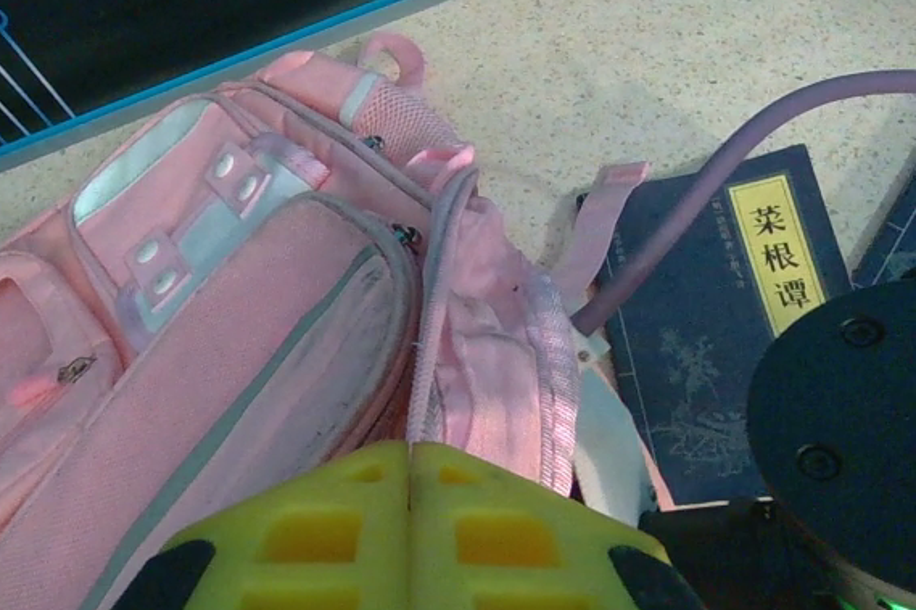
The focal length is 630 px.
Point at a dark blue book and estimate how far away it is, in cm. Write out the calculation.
Location: (757, 263)
Edges: (661, 471), (794, 146)
Apparent span = √((794 − 661)² + (471 − 146)²) = 351 px
Real span ≈ 20.0 cm
Distance = focal length × real span / apparent span = 630 × 20.0 / 351 = 35.9 cm
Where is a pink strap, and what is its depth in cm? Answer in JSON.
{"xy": [406, 53], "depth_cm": 47.3}
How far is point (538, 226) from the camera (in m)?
0.397
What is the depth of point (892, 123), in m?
0.407
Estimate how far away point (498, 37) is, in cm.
47.3
